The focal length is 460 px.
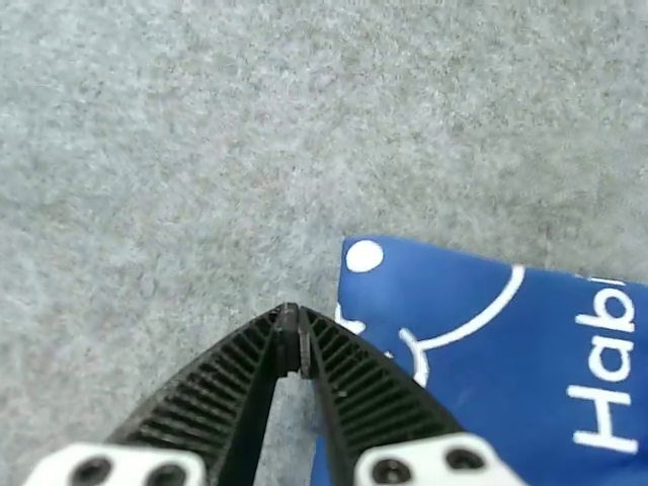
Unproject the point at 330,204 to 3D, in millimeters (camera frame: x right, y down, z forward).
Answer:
(6, -12, 166)

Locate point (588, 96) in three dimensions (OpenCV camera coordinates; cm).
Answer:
(11.1, -5.7, 18.8)

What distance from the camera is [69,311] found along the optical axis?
0.15 m

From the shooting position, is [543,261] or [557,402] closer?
[557,402]

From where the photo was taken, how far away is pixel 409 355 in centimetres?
13.6

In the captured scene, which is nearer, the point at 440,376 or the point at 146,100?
the point at 440,376

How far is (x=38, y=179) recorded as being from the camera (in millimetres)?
158

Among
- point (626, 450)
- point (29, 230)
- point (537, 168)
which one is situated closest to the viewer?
point (626, 450)

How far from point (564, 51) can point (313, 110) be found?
0.358 ft

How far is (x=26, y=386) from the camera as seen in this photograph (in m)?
0.14

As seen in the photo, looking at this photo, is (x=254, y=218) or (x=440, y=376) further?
(x=254, y=218)

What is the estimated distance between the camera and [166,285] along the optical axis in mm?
154

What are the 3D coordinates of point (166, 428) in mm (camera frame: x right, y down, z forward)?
(-27, 34, 84)

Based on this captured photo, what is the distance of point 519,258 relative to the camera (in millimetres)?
169

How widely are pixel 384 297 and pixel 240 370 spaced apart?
55mm

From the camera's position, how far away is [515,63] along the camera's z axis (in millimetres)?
188

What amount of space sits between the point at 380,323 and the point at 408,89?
9.5 cm

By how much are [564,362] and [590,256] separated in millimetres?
55

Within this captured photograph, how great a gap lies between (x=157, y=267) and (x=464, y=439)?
0.370 feet

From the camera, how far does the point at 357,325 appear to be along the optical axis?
139 millimetres

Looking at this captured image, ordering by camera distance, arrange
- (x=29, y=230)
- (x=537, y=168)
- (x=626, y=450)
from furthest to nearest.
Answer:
(x=537, y=168), (x=29, y=230), (x=626, y=450)

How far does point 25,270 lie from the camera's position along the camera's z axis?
0.15 metres

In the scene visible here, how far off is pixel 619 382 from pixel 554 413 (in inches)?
0.90
